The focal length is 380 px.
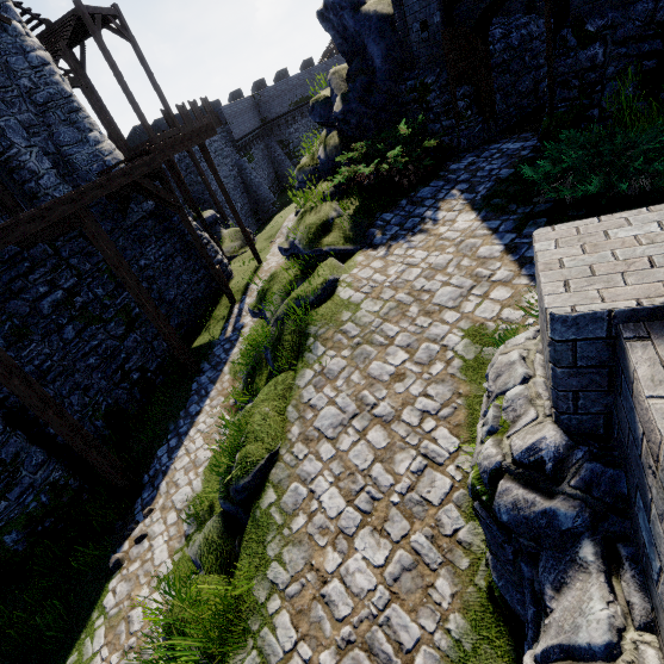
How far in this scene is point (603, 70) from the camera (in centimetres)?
726

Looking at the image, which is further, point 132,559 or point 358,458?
point 132,559

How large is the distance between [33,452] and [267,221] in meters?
27.1

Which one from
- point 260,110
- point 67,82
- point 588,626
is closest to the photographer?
point 588,626

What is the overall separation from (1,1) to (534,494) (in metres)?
18.0

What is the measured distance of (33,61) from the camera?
37.9 feet

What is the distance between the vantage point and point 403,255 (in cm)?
781

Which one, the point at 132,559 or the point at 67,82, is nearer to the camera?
the point at 132,559

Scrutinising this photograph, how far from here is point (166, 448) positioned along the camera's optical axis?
9.31 m

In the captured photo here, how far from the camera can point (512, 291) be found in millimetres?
5736

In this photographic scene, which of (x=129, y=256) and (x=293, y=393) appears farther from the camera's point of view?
(x=129, y=256)

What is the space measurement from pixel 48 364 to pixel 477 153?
39.6ft

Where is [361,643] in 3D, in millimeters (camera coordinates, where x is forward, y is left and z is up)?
(3726, -288, -3071)

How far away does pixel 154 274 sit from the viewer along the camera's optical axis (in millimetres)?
13737

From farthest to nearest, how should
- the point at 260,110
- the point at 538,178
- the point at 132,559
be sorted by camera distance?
the point at 260,110, the point at 132,559, the point at 538,178

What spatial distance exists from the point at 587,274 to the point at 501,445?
48.6 inches

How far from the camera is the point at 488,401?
3.23 metres

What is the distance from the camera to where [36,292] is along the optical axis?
32.1ft

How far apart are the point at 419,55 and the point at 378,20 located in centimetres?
194

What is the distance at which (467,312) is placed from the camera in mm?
5949

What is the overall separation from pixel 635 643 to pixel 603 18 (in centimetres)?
924

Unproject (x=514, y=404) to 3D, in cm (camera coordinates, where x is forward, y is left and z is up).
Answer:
(273, -127, -51)

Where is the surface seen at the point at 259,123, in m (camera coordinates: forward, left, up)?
(36.53, 7.02, 19.91)
